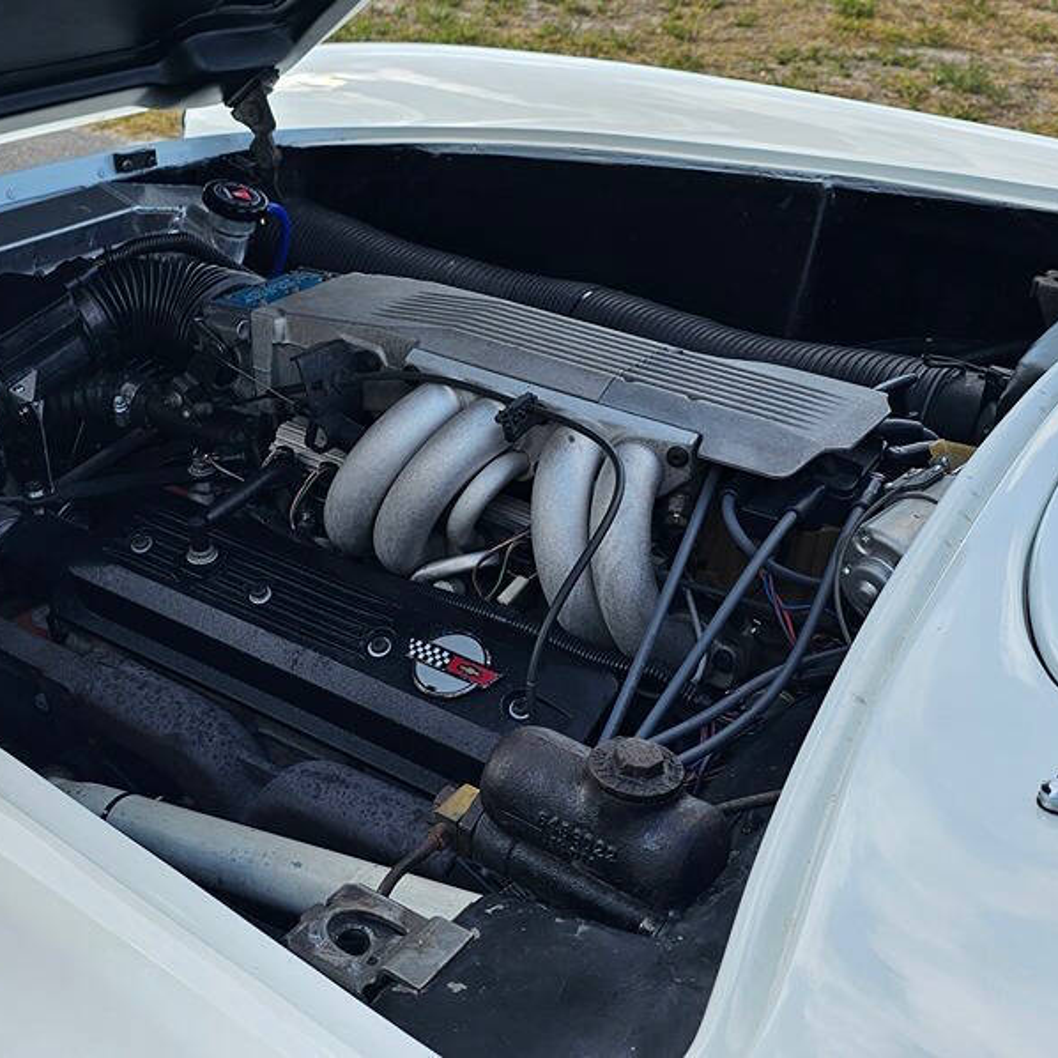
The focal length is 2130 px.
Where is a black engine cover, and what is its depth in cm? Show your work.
Pixel: (329, 644)
Edges: (71, 567), (597, 720)
Span in the image = sqrt((597 - 71)**2 + (720 - 567)**2) = 548 px
Physical span ~ 38.5 cm
Distance = focal length * physical span / span in the image = 2130 * 38.5 / 548 = 149.6 cm
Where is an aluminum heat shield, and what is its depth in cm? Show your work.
Pixel: (575, 368)
Edges: (259, 305), (866, 430)
Span in the image = sqrt((866 - 259)**2 + (430 - 305)**2) = 620 px
Physical span ~ 45.1 cm
Distance = focal length * physical span / span in the image = 2130 * 45.1 / 620 = 154.9 cm
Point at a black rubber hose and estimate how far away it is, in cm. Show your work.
Pixel: (639, 315)
Edges: (299, 227), (986, 404)
Span in the image = sqrt((986 - 299)**2 + (404 - 227)**2) = 709 px
Physical span ~ 59.8 cm
Distance = focal length * physical span / span in the image = 2130 * 59.8 / 709 = 179.7 cm
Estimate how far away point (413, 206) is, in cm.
204.9
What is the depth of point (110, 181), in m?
1.921
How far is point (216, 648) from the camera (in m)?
1.527
